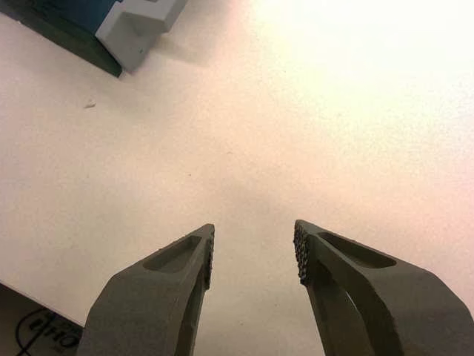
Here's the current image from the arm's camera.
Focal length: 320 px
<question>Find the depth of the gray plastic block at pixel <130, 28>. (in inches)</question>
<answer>11.9 in</answer>
